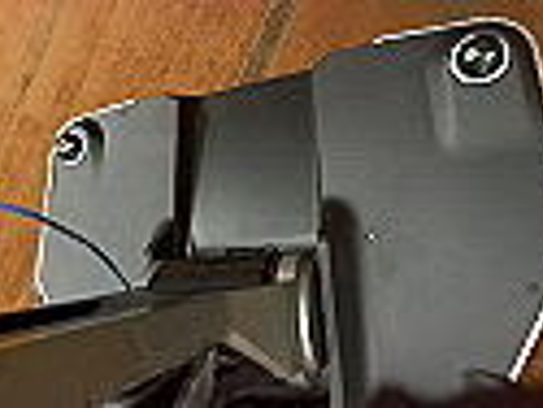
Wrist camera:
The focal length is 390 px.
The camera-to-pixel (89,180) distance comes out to 22.1 inches.
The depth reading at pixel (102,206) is 21.4 inches.
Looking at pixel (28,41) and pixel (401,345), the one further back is pixel (28,41).
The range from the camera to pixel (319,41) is 29.1 inches.
